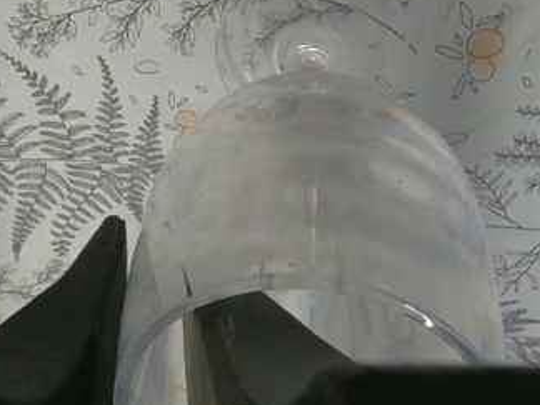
Along the camera's viewing axis, pixel [25, 194] is 32 cm out.
The vector from pixel [500, 252] to pixel [534, 212] has a length of 2 cm.
Straight-line distance, pixel [457, 142] to pixel [25, 194]: 19 cm.
Relative to the camera, pixel [65, 142] sits at a depth of 30 cm.
Pixel [534, 212] sits 31 cm from the camera.
The camera depth at pixel [457, 142] is 29 cm.
Of pixel [519, 42] and pixel [302, 239], the shallower in depth is pixel [302, 239].
The distance from the camera to pixel [500, 252] is 31 cm.
